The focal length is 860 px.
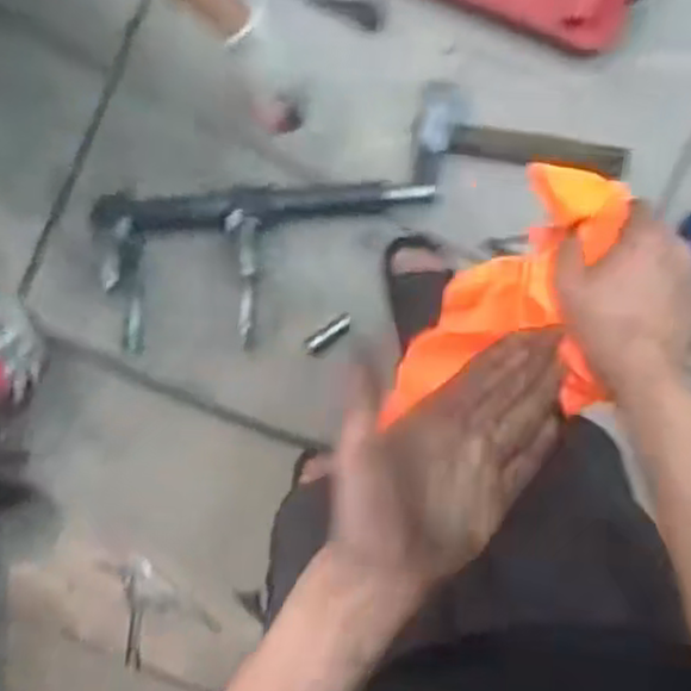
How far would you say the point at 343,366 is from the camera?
4.460ft

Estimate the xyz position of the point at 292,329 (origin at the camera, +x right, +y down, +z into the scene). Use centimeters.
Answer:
(-8.1, -2.0, 134.2)

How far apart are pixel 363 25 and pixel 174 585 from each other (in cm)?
92.8

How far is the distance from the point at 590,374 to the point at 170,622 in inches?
41.52

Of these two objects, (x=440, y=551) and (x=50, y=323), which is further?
(x=50, y=323)

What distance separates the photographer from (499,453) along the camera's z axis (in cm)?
44.8

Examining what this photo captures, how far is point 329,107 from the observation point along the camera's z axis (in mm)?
1288

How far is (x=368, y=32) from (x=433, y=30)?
9.9cm

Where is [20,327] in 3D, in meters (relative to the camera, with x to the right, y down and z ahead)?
(-0.431, -0.020, 1.173)

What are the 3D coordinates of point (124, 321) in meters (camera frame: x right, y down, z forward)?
(-0.334, -0.032, 1.330)

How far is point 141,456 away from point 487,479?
3.262ft

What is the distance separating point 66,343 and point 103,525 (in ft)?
0.953

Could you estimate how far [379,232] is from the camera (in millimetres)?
1346

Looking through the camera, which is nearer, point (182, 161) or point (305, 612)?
point (305, 612)

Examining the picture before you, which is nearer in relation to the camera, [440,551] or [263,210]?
[440,551]

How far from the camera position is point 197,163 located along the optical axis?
4.645 ft

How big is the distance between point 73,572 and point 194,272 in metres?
0.514

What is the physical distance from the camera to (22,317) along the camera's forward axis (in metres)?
1.175

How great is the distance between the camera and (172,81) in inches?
53.22

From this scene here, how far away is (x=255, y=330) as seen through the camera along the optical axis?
52.42 inches

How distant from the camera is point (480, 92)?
1423mm
